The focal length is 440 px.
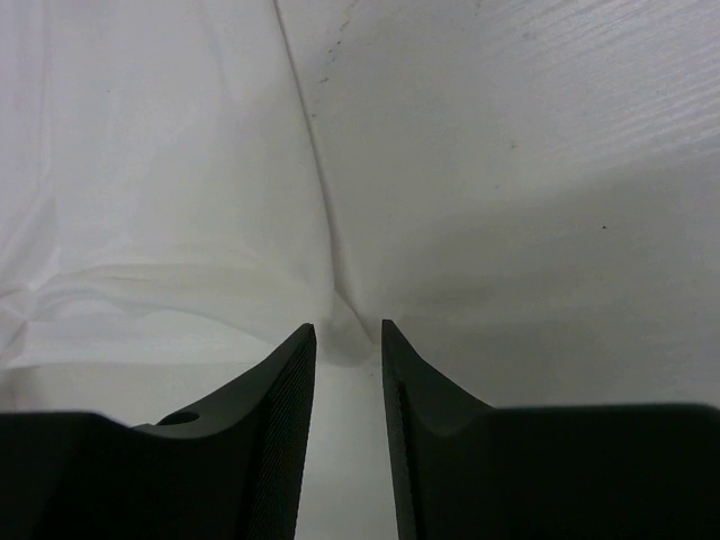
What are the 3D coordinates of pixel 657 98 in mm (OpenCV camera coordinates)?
(69, -41, 102)

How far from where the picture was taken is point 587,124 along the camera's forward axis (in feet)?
0.364

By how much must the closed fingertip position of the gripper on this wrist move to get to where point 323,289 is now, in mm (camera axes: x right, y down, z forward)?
(-10, -13, 22)

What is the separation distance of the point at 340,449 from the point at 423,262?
0.099m

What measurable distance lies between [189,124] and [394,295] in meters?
0.109

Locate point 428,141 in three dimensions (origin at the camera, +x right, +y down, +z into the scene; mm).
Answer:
(20, -40, 133)

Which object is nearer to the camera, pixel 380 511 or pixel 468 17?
pixel 468 17

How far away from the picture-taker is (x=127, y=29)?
0.179m

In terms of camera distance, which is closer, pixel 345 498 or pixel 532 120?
pixel 532 120

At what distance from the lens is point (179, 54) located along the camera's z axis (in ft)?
0.558

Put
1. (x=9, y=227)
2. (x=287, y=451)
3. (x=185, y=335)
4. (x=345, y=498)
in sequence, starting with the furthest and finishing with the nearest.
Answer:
(x=9, y=227)
(x=185, y=335)
(x=345, y=498)
(x=287, y=451)

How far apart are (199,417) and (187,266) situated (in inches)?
5.78

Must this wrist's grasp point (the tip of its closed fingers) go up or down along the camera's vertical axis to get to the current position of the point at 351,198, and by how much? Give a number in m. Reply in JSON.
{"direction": "up", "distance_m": 0.045}

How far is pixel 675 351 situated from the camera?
4.61 inches

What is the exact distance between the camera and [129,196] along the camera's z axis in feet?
0.699

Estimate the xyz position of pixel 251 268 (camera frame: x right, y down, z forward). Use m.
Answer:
(-0.047, -0.002, 0.187)

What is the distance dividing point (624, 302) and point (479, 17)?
0.086 metres

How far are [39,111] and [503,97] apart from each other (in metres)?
0.236

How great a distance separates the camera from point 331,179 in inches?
6.06

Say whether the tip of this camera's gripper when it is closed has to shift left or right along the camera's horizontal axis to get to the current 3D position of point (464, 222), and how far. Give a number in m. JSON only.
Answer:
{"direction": "right", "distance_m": 0.036}

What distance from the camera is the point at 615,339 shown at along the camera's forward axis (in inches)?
4.86

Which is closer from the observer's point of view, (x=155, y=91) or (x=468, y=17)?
(x=468, y=17)

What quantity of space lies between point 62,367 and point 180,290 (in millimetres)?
172

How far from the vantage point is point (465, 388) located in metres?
0.153

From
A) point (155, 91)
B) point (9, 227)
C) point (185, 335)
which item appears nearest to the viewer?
point (155, 91)

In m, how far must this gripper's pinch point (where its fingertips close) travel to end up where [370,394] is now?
0.040

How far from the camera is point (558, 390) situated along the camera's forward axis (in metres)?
0.137
